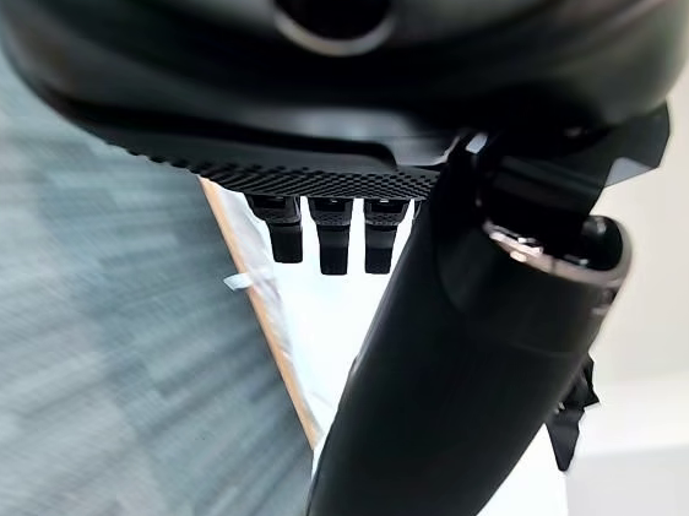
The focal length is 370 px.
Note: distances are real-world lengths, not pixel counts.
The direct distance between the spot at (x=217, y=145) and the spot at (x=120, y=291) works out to eighty-one centimetres.
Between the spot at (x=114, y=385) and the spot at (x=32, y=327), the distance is sixteen centimetres.
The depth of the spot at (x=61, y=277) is sixty-eight centimetres.
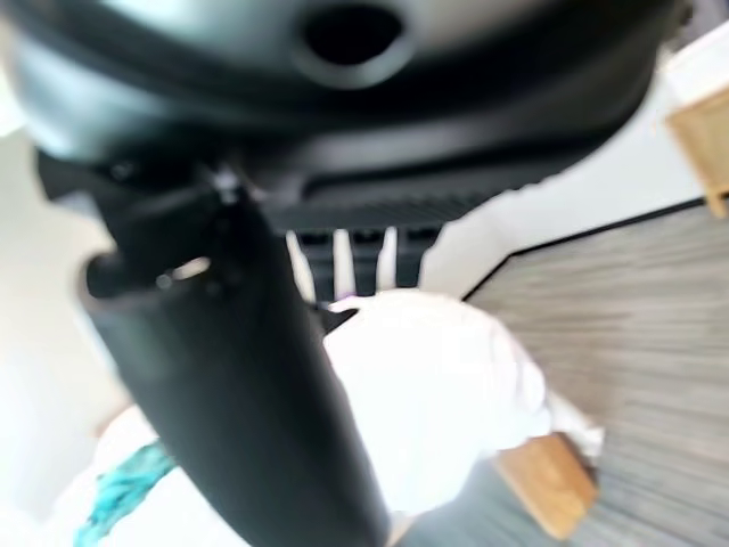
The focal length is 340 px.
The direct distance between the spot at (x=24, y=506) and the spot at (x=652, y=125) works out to three hundred fifteen centimetres.
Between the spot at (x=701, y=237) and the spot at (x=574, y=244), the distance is seventy centimetres.
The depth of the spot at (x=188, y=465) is six centimetres.
